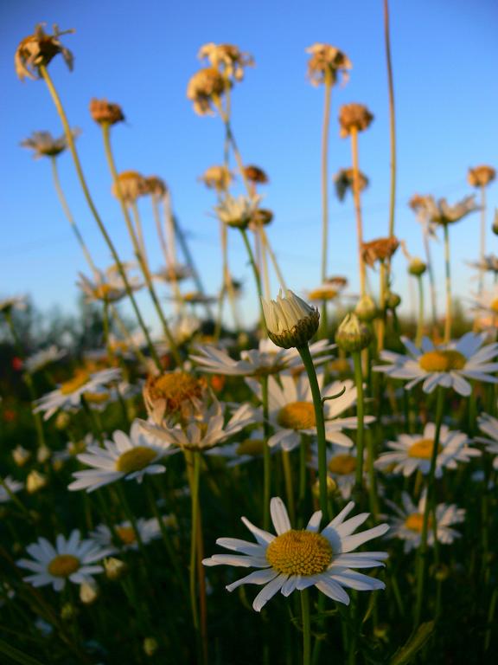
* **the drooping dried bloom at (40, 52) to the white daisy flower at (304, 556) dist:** 9.1 in.
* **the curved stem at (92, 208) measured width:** 0.1 in.
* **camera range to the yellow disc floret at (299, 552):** 8.7 in.
